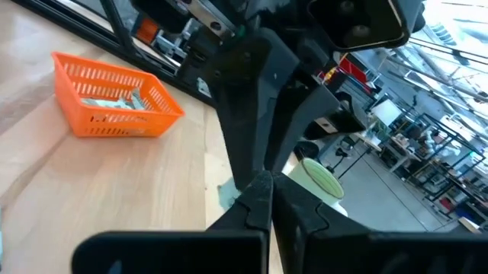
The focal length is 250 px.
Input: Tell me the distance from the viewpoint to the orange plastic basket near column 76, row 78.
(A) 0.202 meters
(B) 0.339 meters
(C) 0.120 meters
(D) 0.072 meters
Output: B
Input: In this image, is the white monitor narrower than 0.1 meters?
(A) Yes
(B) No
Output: B
